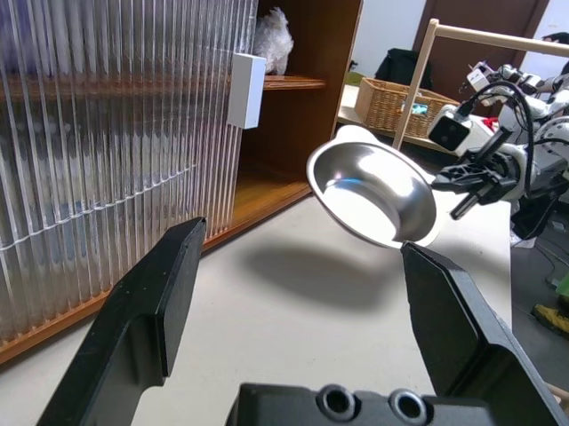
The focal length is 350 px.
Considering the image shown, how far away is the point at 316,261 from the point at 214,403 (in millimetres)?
187

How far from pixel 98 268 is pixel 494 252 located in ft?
1.471

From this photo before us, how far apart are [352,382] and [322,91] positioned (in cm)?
35.7

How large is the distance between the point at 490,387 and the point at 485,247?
0.441 meters

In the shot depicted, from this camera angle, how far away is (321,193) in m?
0.321

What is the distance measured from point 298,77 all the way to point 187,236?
38.1 centimetres

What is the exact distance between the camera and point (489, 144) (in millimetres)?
388

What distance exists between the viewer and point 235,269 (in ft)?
1.092

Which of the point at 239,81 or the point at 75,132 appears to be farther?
the point at 239,81

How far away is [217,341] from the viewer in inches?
9.94

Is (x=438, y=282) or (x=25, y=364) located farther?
(x=25, y=364)

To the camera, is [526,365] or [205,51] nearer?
[526,365]

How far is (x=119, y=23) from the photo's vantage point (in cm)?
19.3

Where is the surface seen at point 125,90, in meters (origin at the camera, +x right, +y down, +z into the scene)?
(-0.097, -0.075, 0.211)

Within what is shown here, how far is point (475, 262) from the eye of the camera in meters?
0.414

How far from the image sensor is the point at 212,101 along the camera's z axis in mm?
277

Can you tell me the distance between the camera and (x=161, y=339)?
7.1 centimetres

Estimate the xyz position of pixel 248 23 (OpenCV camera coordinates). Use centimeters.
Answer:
(-3.0, -15.5, 28.0)

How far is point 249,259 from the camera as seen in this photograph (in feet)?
1.153

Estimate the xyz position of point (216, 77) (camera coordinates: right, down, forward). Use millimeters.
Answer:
(-53, -107, 271)

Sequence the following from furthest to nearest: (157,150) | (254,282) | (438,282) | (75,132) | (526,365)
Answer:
1. (254,282)
2. (157,150)
3. (75,132)
4. (438,282)
5. (526,365)

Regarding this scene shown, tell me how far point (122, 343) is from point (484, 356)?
71 millimetres

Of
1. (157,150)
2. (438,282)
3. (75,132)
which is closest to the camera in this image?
(438,282)
